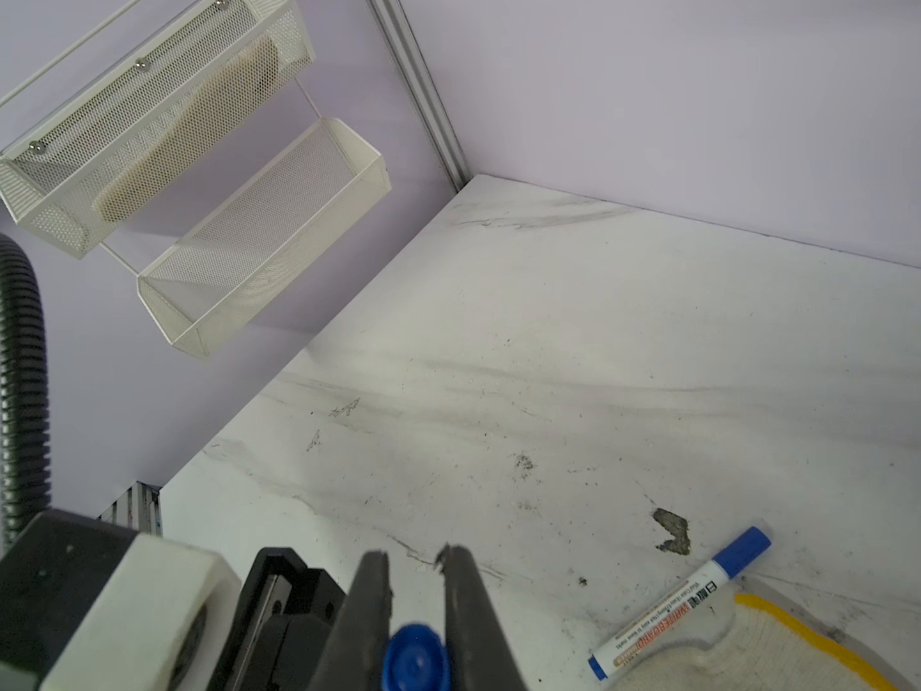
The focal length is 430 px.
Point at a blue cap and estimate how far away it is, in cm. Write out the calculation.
Pixel: (750, 544)
Opposite edges: (722, 568), (763, 532)
Size in the image = √((763 − 722)² + (568 − 532)²) = 55 px
Actual size ≈ 3.4 cm
Depth = focal length × actual size ÷ size in the image = 430 × 3.4 ÷ 55 = 26.6 cm
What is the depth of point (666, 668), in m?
0.265
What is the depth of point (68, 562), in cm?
9.2
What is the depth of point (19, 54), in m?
0.448
